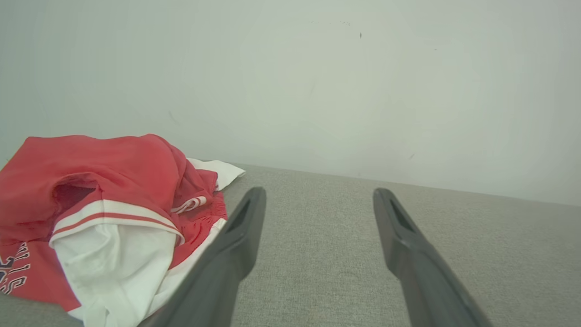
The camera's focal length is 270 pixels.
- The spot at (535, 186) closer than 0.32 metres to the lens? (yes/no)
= no
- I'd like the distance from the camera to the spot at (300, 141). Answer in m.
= 0.648
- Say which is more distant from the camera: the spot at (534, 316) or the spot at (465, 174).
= spot at (465, 174)
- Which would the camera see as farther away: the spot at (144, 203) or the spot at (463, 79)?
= spot at (463, 79)
